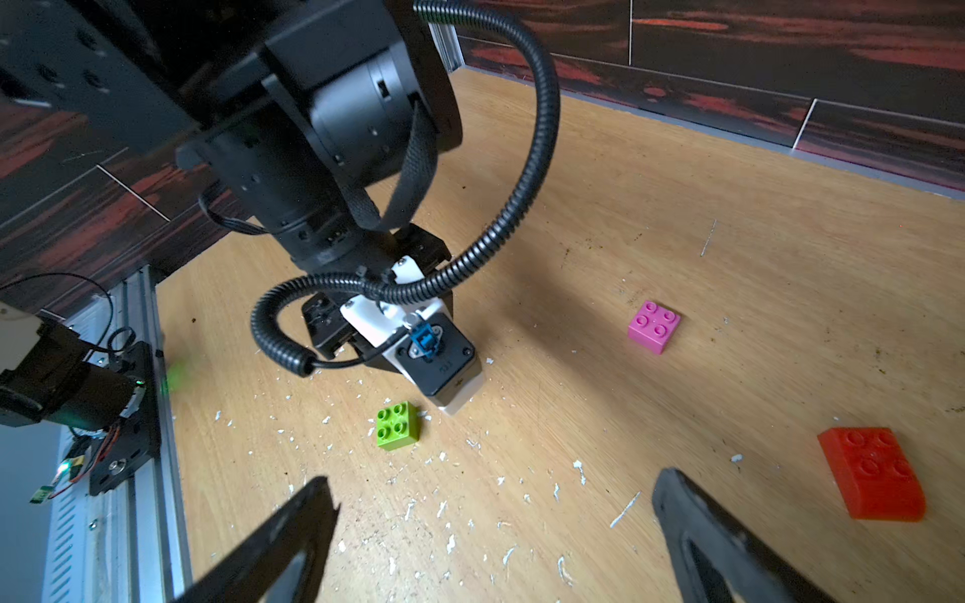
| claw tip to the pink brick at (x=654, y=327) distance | 0.244 metres |
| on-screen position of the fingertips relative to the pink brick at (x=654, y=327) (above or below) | below |
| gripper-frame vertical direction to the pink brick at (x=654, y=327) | down |
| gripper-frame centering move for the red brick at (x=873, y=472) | right: 0.233 metres, then down: 0.091 metres |
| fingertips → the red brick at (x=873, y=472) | 0.262 metres |
